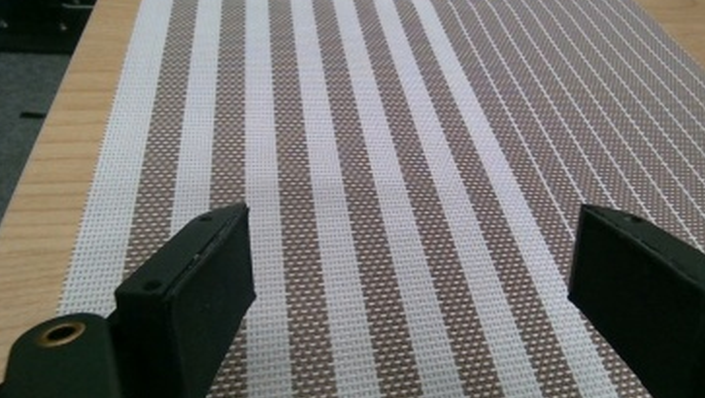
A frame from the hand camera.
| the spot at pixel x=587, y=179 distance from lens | 17 centimetres |
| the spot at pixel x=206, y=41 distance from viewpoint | 19 centimetres |
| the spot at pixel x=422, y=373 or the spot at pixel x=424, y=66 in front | The spot at pixel x=422, y=373 |
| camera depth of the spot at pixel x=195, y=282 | 7 centimetres |
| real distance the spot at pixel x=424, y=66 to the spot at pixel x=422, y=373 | 14 centimetres |
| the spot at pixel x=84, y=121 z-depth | 15 centimetres |
